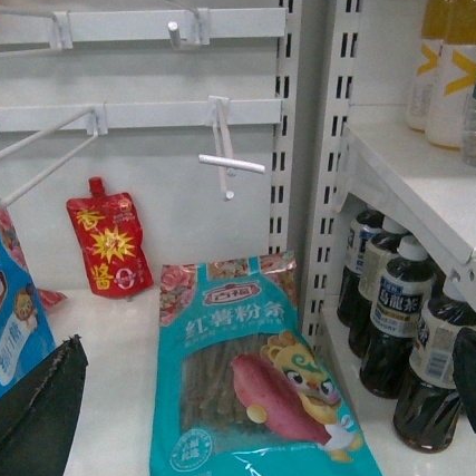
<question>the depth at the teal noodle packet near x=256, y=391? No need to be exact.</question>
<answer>~0.44 m</answer>
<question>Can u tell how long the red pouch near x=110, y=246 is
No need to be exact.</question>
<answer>~0.18 m</answer>
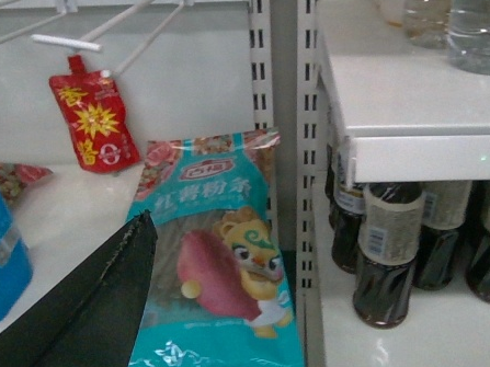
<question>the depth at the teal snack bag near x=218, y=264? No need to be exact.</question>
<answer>~0.44 m</answer>
